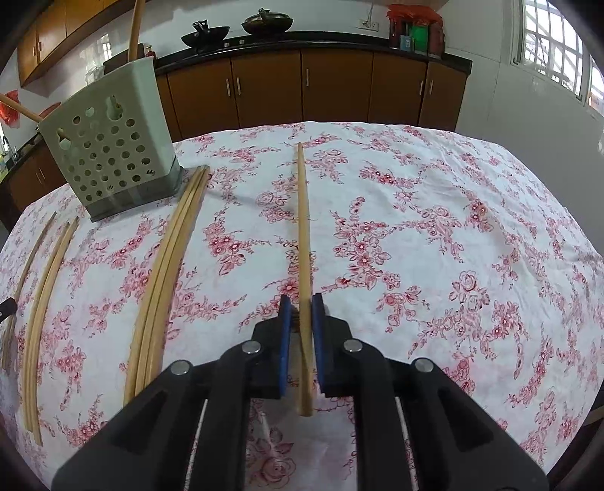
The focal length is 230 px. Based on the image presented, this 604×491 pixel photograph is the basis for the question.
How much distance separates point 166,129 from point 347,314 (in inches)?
9.38

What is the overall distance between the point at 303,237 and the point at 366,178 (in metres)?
0.11

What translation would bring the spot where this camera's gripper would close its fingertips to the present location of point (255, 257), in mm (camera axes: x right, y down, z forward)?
(-32, -29, 27)

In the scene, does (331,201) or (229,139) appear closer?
(331,201)

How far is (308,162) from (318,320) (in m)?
0.19

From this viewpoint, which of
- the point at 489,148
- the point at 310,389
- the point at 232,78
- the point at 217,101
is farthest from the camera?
the point at 217,101

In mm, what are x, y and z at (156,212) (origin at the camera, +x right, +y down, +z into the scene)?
(-140, -33, 193)

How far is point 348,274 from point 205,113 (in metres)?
1.39

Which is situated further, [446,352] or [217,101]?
[217,101]

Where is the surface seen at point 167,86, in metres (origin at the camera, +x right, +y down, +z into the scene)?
(-0.754, -0.910, 0.921)

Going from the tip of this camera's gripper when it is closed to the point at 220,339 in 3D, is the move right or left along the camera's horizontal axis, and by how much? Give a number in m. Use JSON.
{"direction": "left", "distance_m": 0.046}

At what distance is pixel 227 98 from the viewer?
107.3 cm

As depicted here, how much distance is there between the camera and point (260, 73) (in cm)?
99.1

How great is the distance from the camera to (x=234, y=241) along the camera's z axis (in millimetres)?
166

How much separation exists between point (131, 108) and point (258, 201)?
0.15 m

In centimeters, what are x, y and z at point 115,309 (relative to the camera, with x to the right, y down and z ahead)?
(-13.6, 4.7, 12.6)

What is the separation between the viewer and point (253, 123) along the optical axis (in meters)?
1.22

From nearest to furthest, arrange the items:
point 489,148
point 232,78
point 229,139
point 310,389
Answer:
point 310,389 < point 229,139 < point 489,148 < point 232,78

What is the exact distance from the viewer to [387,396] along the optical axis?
0.05 metres

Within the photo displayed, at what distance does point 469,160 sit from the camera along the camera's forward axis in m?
0.27

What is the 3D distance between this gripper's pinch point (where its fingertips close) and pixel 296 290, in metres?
0.01

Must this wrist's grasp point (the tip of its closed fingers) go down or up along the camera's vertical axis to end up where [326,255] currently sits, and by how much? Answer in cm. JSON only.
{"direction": "up", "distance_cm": 3.0}

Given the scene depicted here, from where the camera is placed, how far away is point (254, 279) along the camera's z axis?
0.14 meters

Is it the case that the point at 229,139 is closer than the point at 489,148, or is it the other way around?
the point at 229,139

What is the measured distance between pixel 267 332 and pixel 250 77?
1.35 meters

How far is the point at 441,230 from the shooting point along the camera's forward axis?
169 millimetres

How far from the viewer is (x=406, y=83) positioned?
1.07 metres
